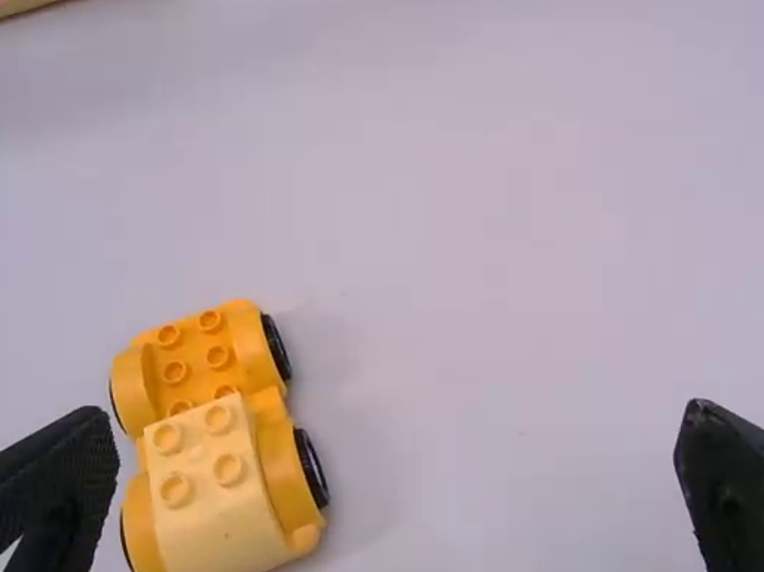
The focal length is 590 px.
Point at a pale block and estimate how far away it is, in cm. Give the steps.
Position in the image: (211, 499)
Edge pixels: (153, 511), (261, 479)
Size in pixels = √((261 − 153)² + (511 − 479)²) = 113 px
True size ≈ 3.2 cm
Depth = focal length × true size ÷ size in pixels = 590 × 3.2 ÷ 113 = 16.7 cm
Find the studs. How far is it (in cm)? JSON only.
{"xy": [220, 418], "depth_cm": 18.2}
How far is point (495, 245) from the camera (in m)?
0.260
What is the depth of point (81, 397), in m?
0.232
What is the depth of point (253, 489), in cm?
16.9
